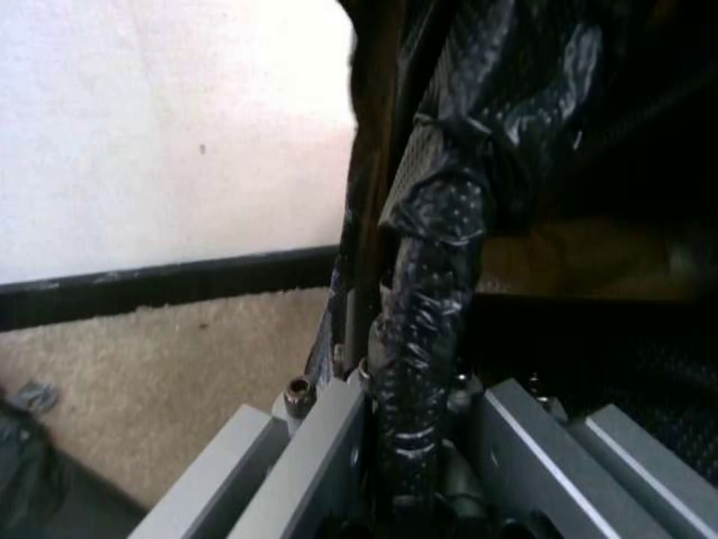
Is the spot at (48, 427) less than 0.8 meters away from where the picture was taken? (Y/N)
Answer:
Y.
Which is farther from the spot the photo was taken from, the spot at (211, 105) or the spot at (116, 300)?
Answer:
The spot at (116, 300).
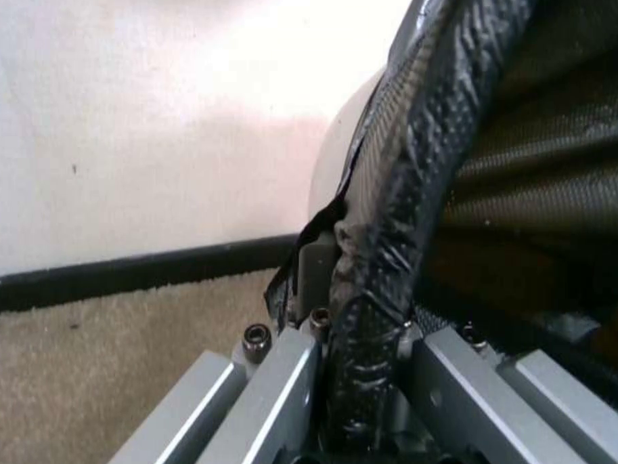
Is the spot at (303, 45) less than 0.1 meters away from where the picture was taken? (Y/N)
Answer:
N.
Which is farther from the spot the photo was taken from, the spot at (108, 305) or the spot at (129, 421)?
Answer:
The spot at (108, 305).
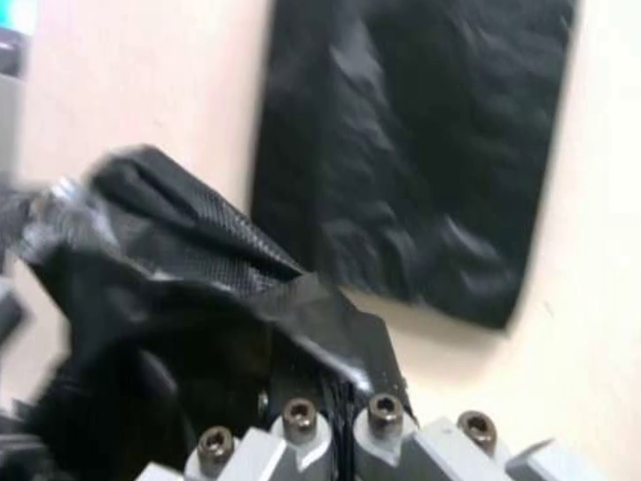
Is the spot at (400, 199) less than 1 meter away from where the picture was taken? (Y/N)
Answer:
Y.
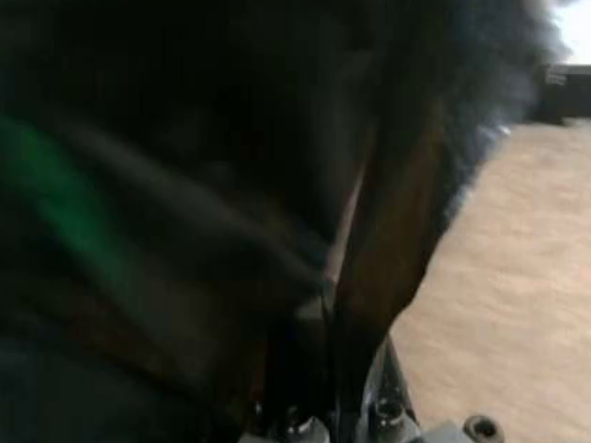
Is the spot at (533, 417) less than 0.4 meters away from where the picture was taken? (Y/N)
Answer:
Y.
